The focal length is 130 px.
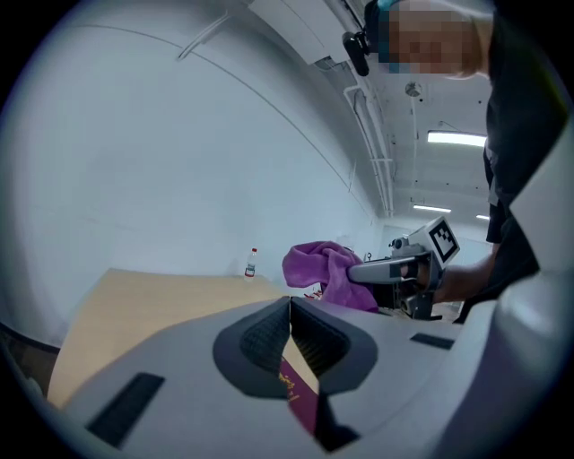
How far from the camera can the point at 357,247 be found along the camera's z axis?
2.985m

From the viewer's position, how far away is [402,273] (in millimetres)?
155

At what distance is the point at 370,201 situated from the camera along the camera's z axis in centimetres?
330.2

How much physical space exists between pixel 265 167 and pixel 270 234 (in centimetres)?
55.9

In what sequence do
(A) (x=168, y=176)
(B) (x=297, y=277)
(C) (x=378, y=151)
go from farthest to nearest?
(C) (x=378, y=151), (A) (x=168, y=176), (B) (x=297, y=277)

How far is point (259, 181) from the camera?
0.998 metres

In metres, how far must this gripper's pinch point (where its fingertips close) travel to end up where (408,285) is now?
0.191

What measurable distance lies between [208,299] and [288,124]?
4.888 feet

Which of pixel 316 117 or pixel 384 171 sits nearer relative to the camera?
pixel 316 117

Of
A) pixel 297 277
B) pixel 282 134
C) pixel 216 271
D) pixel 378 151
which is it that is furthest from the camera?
pixel 378 151

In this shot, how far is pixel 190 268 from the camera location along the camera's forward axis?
728mm

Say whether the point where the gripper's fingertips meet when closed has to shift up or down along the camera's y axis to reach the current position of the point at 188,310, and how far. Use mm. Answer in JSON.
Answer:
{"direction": "down", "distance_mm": 278}

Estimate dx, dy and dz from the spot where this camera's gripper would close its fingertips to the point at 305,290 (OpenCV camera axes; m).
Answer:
(0.220, 0.730, 1.494)

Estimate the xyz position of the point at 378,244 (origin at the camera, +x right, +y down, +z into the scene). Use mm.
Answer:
(3276, 559, 4334)

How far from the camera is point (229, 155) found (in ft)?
2.621

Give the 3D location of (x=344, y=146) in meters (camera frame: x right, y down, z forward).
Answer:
(0.954, -1.369, 1.941)

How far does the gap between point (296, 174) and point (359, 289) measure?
125.6 cm

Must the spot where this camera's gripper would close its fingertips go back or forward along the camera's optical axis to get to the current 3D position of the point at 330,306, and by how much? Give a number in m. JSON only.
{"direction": "back", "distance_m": 0.023}

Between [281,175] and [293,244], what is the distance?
0.687 meters

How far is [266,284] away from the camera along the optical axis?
3.084 ft

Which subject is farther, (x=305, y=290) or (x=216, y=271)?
(x=305, y=290)

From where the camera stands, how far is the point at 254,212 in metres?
1.010

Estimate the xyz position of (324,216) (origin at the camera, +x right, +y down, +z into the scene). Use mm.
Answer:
(481, -162, 1718)

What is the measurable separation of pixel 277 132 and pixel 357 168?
6.729 ft

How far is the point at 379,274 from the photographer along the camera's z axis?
0.164 meters

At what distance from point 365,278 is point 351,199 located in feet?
8.055

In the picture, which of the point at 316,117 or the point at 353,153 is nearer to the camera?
the point at 316,117
